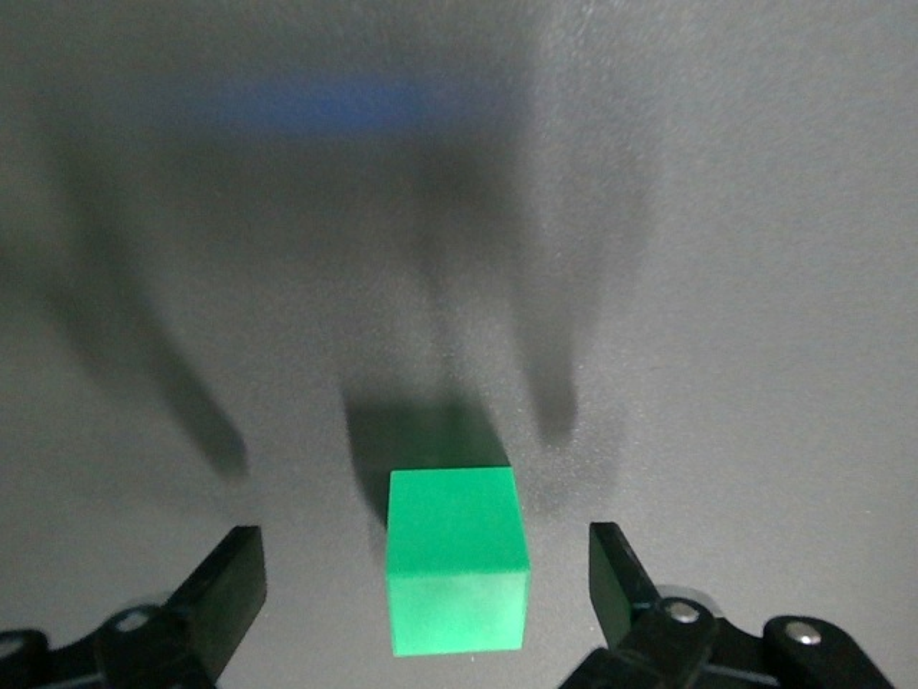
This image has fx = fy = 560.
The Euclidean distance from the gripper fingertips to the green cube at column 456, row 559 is 39 mm.
